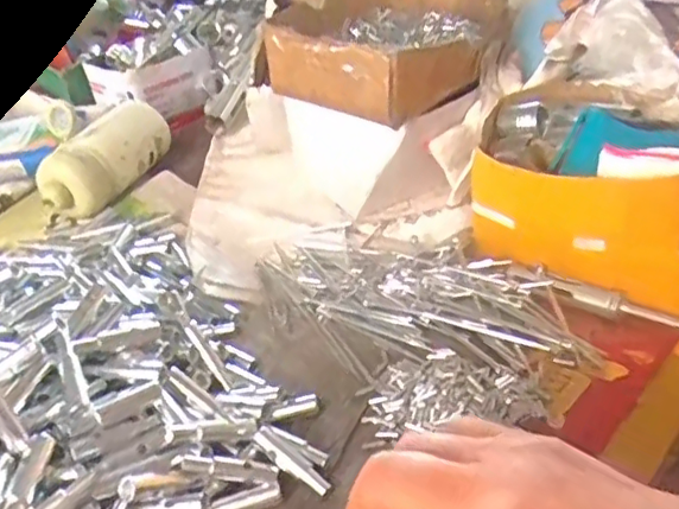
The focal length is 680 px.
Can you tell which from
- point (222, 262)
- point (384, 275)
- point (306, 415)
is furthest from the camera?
point (222, 262)

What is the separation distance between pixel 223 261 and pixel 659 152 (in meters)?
0.332

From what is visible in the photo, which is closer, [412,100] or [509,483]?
[509,483]

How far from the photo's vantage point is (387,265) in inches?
19.78

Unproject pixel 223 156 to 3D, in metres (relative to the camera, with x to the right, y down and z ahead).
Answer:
(-0.124, -0.106, 0.732)

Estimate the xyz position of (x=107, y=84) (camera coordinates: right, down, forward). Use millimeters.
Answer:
(-270, -197, 797)

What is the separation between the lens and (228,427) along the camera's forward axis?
0.380 meters

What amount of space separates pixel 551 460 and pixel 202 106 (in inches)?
25.88

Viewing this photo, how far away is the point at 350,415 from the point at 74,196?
0.371 metres

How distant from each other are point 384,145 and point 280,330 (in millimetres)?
181

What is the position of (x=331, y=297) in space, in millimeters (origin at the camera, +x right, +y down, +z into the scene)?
(-6, 31, 493)

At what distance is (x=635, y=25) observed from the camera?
0.495 m

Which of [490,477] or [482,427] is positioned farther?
[482,427]

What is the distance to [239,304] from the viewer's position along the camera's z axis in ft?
1.667

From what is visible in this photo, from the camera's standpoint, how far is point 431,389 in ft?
1.314

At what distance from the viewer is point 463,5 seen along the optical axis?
0.625 meters

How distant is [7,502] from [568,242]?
0.347m

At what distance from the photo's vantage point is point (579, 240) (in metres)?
0.433

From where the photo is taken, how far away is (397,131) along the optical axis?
53.9cm

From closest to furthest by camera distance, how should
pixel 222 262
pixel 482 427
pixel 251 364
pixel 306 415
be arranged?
pixel 482 427 < pixel 306 415 < pixel 251 364 < pixel 222 262

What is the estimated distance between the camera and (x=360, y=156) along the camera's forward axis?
1.923 ft

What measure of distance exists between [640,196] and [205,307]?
0.305 m
